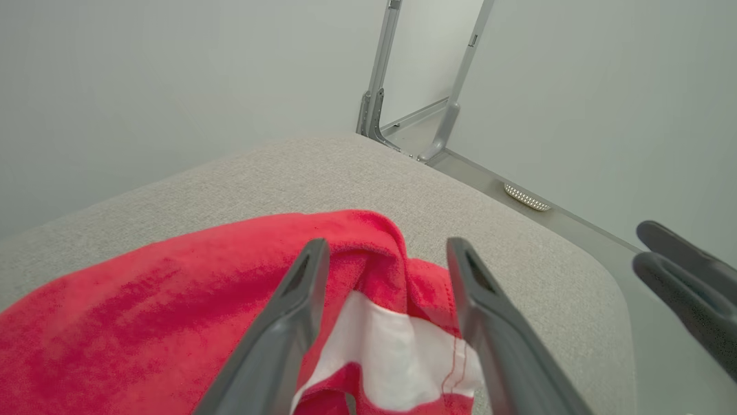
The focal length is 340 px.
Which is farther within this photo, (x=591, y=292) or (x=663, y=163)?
(x=663, y=163)

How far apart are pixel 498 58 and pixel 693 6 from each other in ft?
1.22

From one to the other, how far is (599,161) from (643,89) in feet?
0.57

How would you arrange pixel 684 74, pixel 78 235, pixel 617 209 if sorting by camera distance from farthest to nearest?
pixel 617 209, pixel 684 74, pixel 78 235

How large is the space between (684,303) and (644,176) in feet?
2.69

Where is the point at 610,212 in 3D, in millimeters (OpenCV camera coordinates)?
(593, 11, 779)

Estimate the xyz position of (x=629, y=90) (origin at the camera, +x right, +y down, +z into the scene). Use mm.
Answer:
(554, -251, 676)

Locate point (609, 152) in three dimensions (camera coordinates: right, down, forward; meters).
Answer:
(0.556, -0.129, 0.738)

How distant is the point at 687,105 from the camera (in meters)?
0.62

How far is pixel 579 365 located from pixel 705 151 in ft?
2.22

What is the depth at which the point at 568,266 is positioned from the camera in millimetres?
369

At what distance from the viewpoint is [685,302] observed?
0.09m

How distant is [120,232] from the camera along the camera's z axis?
0.27m

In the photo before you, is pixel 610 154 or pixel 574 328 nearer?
pixel 574 328

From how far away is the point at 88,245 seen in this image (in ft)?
0.84

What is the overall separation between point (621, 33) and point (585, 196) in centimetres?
36.3

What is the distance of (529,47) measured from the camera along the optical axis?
29.94 inches

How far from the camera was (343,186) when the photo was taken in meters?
0.39

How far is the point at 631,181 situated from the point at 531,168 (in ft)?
0.74

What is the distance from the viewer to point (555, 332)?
11.08 inches

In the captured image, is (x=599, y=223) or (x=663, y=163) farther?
(x=599, y=223)

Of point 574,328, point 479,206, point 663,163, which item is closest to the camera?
point 574,328

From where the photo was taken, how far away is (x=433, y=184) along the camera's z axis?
0.46 metres
